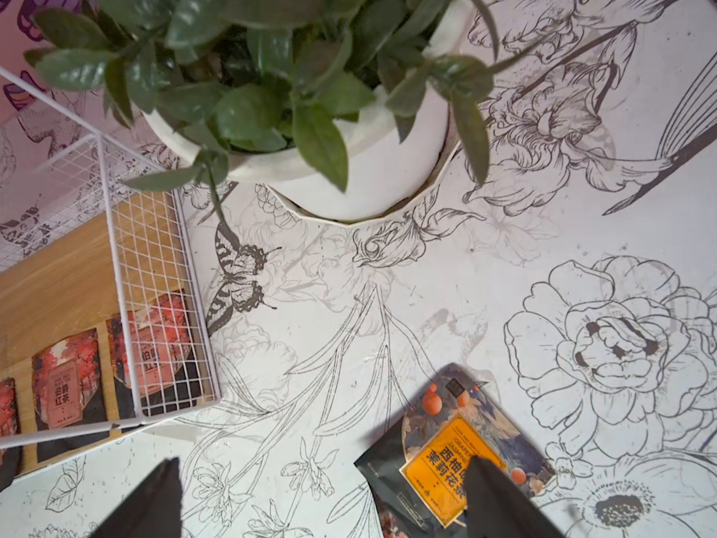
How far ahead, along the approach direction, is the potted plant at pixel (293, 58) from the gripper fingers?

6.2 cm

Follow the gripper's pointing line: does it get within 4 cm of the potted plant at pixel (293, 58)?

Nope

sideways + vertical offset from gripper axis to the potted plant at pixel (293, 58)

Left: 0.9 cm / up: 9.0 cm

